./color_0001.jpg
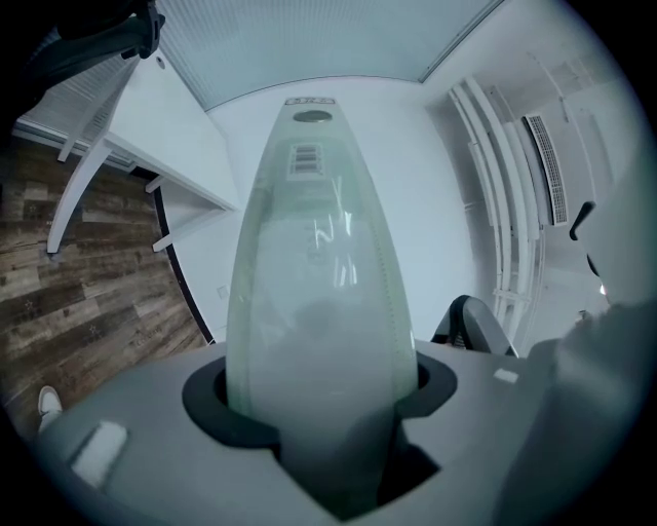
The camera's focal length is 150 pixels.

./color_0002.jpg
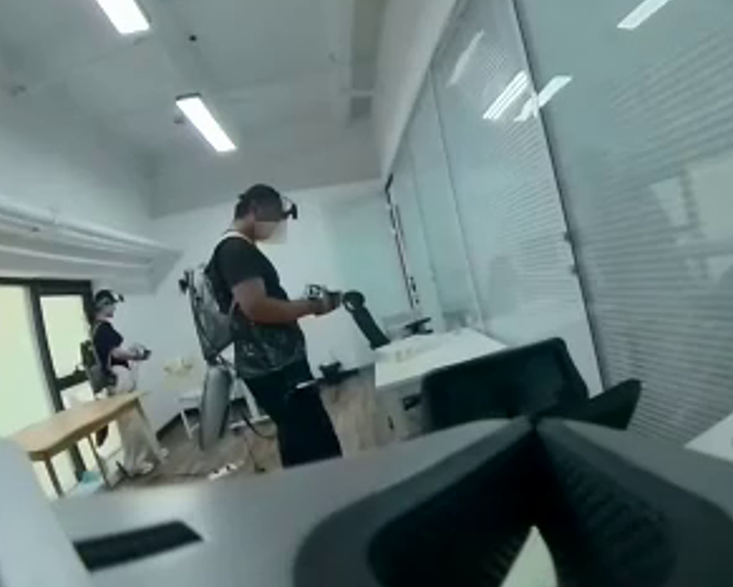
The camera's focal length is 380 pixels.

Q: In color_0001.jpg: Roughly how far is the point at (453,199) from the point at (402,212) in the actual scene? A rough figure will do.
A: 618 mm.
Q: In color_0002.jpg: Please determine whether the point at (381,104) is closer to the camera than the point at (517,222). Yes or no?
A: No.
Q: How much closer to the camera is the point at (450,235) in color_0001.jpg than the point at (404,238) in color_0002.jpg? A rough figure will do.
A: 3084 mm.
